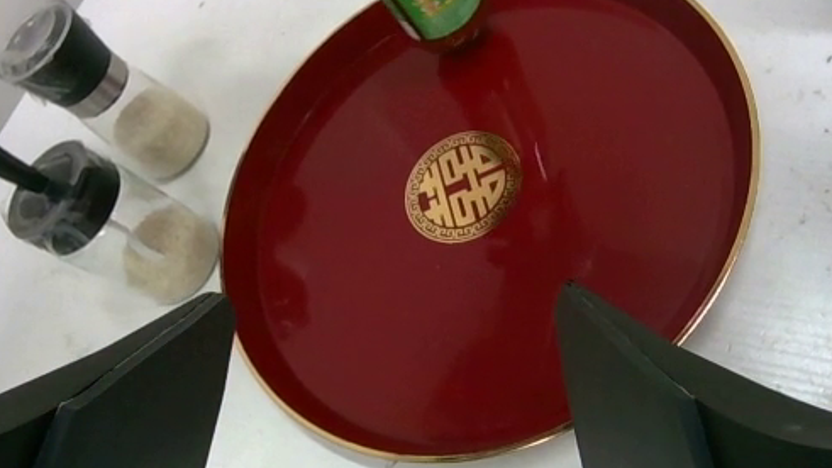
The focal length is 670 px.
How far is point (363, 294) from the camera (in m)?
0.373
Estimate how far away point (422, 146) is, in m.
0.401
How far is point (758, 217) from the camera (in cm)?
30.0
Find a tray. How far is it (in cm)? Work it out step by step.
Pixel: (380, 365)
Endpoints: (257, 374), (720, 27)
Size in pixels = √((720 - 257)² + (374 - 27)²) = 579 px
True size ≈ 29.3 cm
Depth = focal length × true size / size in pixels = 670 × 29.3 / 579 = 33.9 cm
